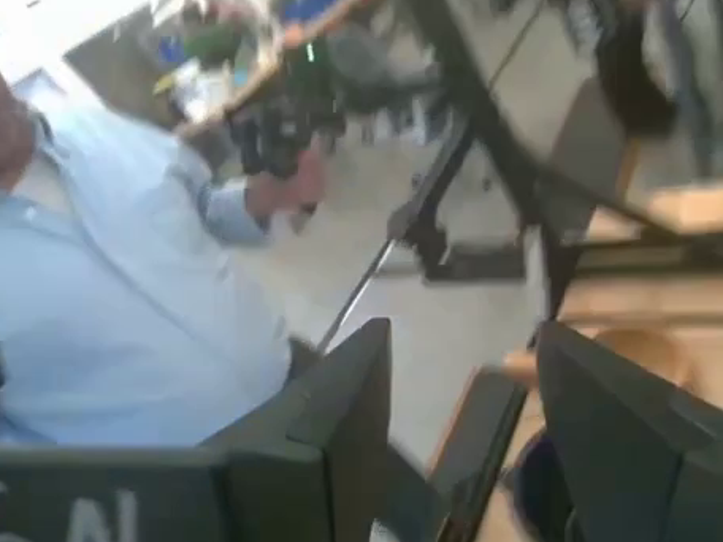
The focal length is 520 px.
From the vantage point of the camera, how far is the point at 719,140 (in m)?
1.793

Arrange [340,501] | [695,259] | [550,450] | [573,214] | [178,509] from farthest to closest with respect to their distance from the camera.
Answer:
[573,214]
[695,259]
[550,450]
[340,501]
[178,509]

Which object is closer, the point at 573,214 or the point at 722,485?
the point at 722,485

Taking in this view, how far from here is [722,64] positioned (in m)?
2.119

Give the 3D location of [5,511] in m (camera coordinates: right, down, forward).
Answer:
(-0.025, 0.017, 0.038)

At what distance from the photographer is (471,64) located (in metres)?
0.614

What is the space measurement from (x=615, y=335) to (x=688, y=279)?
31.2 centimetres

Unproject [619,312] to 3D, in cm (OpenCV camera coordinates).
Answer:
(35.6, 5.8, 67.9)

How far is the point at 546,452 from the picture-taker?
1.160ft

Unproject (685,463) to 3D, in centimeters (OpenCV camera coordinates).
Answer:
(3.6, 2.1, 5.3)

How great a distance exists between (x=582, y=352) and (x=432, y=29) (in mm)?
602

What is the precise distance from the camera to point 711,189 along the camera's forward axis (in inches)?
28.86

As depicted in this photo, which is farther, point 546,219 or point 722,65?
point 722,65

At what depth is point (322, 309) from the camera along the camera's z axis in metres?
2.789

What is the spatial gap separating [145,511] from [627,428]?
0.190ft

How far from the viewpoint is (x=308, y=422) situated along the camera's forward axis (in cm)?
6.8

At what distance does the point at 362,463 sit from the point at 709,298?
2.251ft

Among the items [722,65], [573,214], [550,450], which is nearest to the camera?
[550,450]

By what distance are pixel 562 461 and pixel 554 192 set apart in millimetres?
687

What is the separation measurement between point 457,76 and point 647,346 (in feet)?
1.283

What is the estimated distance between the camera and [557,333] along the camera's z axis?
94mm

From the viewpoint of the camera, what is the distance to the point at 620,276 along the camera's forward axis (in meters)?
0.722

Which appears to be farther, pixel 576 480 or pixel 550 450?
pixel 550 450
